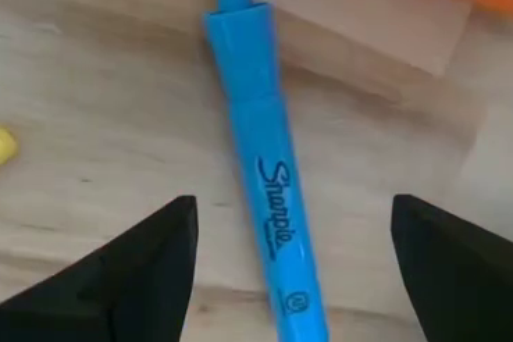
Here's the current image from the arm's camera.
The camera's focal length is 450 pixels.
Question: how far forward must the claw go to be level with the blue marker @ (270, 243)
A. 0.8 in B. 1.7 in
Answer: A.

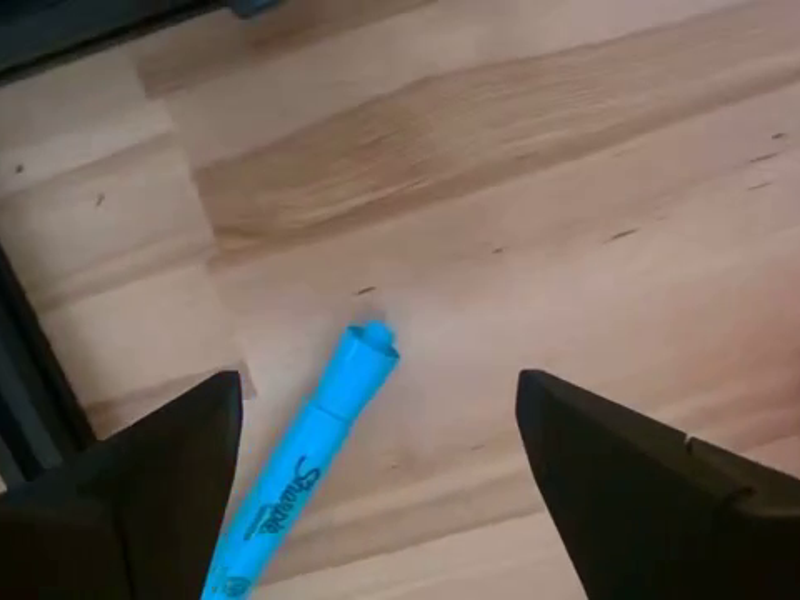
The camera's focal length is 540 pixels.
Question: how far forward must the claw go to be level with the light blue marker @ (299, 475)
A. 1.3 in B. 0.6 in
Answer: A.

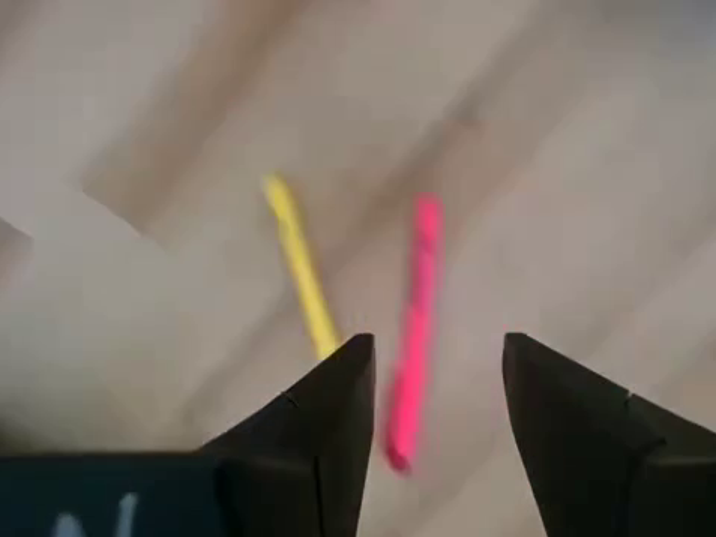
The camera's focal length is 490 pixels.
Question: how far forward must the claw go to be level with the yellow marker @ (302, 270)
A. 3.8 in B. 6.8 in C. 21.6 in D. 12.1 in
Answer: A.

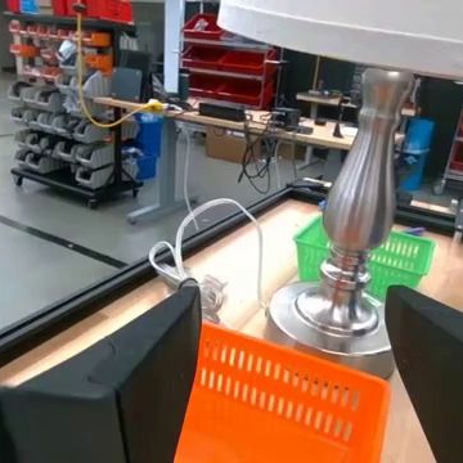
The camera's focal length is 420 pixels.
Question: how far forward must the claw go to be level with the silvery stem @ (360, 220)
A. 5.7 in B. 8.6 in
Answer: B.

